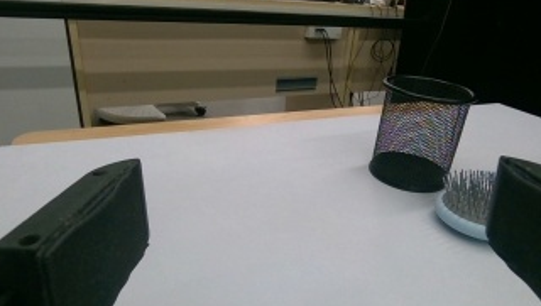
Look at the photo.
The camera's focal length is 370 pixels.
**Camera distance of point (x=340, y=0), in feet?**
5.8

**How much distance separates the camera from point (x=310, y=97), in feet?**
6.1

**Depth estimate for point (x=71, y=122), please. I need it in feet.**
4.4

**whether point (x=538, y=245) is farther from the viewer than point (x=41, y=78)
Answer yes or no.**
no

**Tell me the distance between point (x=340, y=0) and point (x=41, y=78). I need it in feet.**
4.4

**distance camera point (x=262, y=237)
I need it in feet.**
0.9

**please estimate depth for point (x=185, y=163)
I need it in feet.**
1.3

